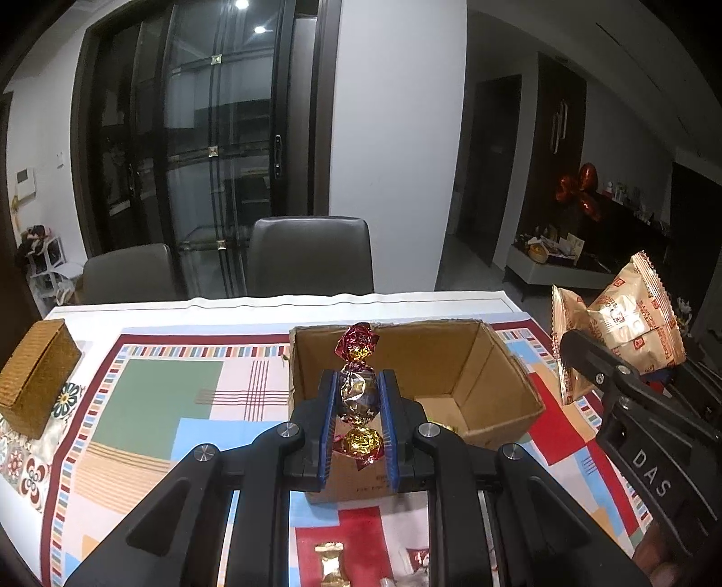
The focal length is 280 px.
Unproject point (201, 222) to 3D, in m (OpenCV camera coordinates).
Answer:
(-0.837, -0.450, 1.271)

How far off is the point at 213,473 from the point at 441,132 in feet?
4.491

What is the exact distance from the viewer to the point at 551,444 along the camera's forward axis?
1.030ft

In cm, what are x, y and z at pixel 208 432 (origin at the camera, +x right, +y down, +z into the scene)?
(-20.8, 17.5, 31.9)

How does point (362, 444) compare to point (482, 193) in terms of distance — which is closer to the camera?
point (362, 444)

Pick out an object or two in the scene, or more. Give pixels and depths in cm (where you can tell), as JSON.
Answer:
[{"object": "foil-wrapped candy", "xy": [358, 393], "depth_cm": 10.5}, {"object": "cardboard box", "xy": [496, 361], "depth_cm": 29.4}, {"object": "desk", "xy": [149, 401], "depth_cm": 33.8}, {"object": "gold-wrapped sweet", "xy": [331, 564]}, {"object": "closed woven box", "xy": [35, 375]}]

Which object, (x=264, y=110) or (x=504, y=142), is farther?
(x=504, y=142)

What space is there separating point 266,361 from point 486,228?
9.601 ft

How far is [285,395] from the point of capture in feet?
1.290

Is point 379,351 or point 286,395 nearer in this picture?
point 379,351

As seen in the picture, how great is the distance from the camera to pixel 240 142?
1.071 metres

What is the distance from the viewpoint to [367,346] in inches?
4.85

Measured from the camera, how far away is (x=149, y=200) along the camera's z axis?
3.832 ft

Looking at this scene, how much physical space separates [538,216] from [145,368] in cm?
280.9

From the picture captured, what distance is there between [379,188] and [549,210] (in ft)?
6.282

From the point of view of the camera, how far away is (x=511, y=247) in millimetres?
2217

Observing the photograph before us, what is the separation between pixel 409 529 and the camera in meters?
0.233

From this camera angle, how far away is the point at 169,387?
1.218 feet
